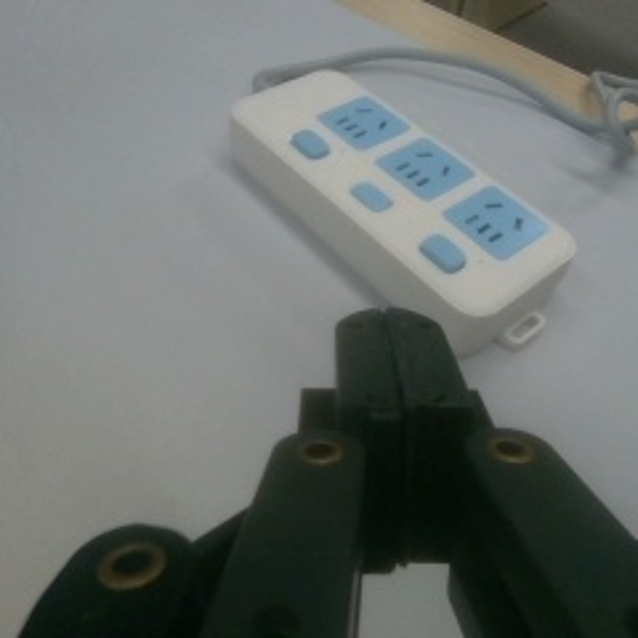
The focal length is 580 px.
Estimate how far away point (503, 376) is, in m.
0.23
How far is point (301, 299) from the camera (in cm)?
24.8
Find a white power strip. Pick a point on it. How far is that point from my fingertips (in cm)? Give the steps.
Where the fingertips would meet: pixel (377, 352), depth: about 11.2 cm
White power strip: pixel (458, 253), depth: about 22.7 cm
Forward = object depth - fingertip depth = 22.7 - 11.2 = 11.5 cm
Right of the fingertips: about 4.1 cm
Down from the fingertips: about -3.2 cm
Straight-line distance = sqrt(forward^2 + right^2 + down^2) = sqrt(11.5^2 + 4.1^2 + (-3.2)^2) = 12.6 cm
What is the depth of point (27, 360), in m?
0.22
